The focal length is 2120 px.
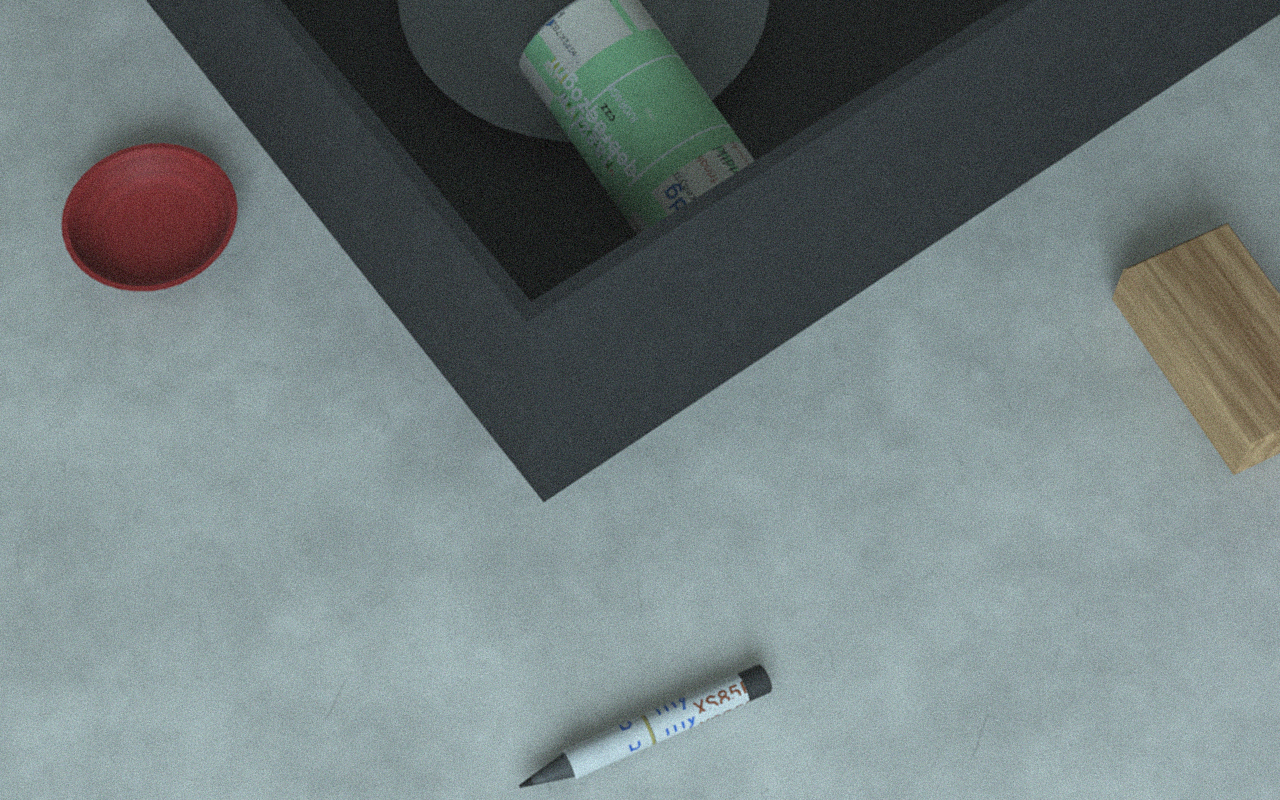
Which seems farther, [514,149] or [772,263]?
[514,149]

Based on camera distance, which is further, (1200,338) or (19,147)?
(19,147)

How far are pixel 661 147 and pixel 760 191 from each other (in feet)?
0.382

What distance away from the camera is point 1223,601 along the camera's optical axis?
3.171 feet

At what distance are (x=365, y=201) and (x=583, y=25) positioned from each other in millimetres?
137

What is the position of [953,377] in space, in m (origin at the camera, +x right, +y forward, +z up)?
(0.151, 1.020, 0.011)

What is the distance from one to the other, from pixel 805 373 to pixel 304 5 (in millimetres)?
337

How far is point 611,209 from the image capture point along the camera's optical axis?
1060mm

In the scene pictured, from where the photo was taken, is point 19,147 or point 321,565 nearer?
point 321,565

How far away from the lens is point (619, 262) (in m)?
0.851

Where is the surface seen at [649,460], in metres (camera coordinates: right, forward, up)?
(0.004, 0.999, -0.028)

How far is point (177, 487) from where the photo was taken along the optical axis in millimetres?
992

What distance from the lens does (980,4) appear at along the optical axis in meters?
1.120

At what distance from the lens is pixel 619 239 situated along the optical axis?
1052 millimetres

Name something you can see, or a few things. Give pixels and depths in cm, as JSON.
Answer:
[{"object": "block", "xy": [1213, 339], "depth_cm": 99.4}, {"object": "can", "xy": [630, 107], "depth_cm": 99.2}]

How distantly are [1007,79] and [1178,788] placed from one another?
323 millimetres

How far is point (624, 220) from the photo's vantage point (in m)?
1.057

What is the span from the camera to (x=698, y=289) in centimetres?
91.8
